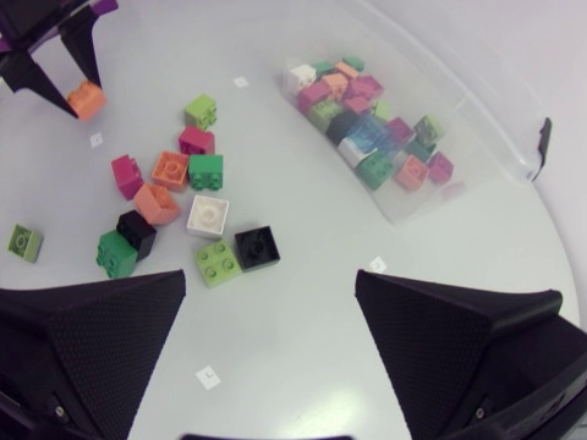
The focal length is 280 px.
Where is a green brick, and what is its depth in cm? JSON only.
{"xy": [215, 258], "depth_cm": 22.6}
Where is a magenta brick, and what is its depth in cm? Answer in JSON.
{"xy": [129, 179], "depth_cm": 23.0}
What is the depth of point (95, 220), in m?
0.239
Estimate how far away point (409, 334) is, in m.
0.065
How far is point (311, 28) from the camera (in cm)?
22.8
